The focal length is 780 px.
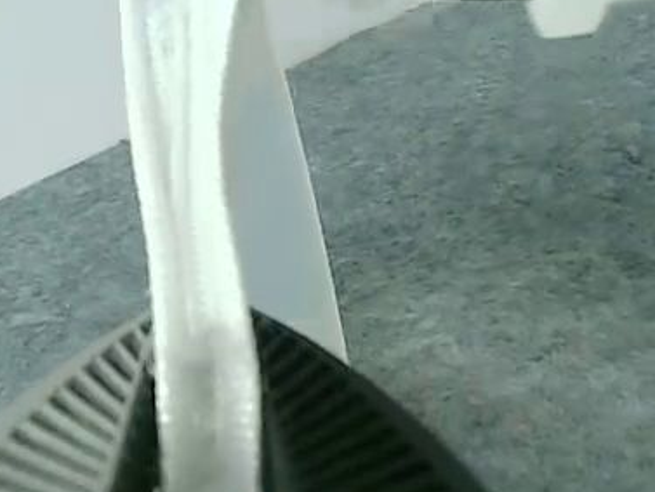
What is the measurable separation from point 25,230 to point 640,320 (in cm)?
27.9

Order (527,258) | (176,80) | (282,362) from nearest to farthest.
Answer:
(282,362)
(176,80)
(527,258)

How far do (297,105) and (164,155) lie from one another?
28.4cm

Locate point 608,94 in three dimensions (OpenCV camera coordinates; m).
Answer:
(0.132, -0.071, 0.377)

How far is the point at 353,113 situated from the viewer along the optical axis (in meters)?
0.398

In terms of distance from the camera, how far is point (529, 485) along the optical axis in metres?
0.266

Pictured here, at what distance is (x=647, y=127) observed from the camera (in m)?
0.359

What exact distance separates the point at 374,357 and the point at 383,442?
0.686ft

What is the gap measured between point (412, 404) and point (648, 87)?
196 millimetres

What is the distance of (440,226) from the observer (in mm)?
340

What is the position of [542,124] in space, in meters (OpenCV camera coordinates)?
(0.100, -0.057, 0.371)

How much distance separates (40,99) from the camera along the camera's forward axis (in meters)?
0.458

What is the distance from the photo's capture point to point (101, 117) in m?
0.434

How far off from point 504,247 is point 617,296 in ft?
0.150

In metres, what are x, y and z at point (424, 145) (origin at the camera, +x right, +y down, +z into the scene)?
(0.046, -0.048, 0.374)

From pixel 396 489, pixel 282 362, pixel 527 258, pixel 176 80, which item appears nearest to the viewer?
pixel 396 489

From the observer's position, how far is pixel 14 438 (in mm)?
92

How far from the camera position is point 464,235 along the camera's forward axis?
336 millimetres

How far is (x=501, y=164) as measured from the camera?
35.9cm

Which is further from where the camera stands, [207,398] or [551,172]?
[551,172]

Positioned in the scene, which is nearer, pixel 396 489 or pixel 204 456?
pixel 396 489

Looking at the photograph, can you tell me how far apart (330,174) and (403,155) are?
36 millimetres

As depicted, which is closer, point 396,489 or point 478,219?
point 396,489
